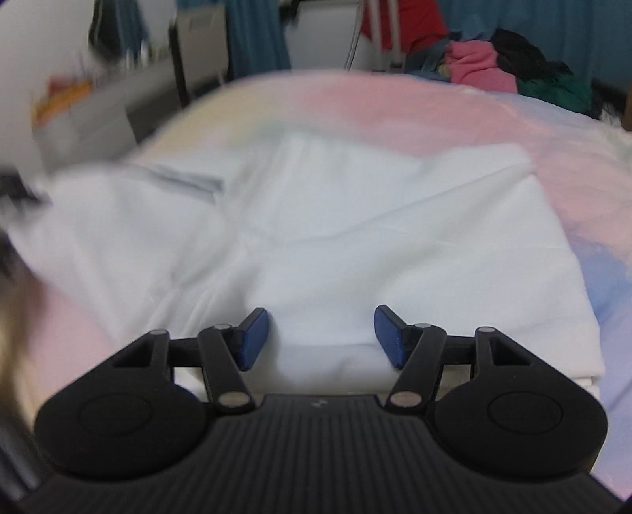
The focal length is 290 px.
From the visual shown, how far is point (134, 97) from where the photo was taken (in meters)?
1.018

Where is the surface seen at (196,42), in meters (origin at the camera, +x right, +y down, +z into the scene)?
(-0.589, -0.979, 1.013)

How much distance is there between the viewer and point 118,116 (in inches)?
38.43

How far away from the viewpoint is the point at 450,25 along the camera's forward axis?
1.129 meters

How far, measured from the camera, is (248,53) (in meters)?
1.477

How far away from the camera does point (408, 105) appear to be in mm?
401

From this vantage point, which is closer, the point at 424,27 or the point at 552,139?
the point at 552,139

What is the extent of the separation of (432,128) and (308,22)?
1648 mm

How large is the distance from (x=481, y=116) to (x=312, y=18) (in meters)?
1.613

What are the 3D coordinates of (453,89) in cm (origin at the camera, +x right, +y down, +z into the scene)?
(23.4, -29.4, 43.3)

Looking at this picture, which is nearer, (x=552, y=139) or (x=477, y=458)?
(x=477, y=458)

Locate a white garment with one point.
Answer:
(356, 245)

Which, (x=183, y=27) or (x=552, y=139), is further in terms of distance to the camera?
(x=183, y=27)

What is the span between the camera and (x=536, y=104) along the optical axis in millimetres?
385

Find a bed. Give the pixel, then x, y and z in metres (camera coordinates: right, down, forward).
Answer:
(415,103), at (0.144, -0.234, 0.404)

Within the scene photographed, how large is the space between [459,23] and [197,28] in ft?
4.383

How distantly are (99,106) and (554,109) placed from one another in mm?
1504

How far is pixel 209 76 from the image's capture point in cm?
120.4

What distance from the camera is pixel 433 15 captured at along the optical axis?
945 mm
